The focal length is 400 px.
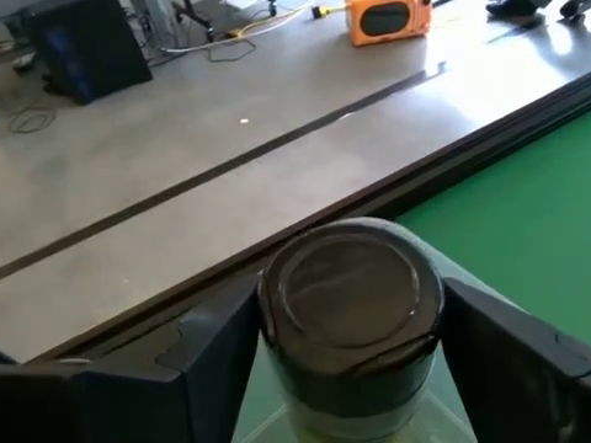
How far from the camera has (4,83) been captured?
8.488 feet

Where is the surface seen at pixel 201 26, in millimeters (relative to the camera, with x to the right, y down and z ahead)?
(-620, -1289, 2657)

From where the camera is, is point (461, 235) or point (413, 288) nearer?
point (413, 288)

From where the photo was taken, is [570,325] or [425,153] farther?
[425,153]

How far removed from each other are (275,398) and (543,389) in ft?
0.466

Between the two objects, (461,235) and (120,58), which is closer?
(461,235)

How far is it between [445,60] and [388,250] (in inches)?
86.68

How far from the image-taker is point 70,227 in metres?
1.544

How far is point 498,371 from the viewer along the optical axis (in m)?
0.073

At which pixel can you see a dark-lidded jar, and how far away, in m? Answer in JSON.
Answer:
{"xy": [352, 302], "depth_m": 0.087}

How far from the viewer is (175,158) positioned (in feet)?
5.773

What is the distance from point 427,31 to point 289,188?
140.1cm

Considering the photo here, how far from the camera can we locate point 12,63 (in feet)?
8.888

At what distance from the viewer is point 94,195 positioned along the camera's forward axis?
166.2cm

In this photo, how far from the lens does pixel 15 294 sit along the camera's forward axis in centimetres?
135.3

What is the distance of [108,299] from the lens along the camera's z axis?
1.274 metres

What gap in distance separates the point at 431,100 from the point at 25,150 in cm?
195.8

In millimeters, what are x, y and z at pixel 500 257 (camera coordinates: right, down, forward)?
(113, 20, 214)
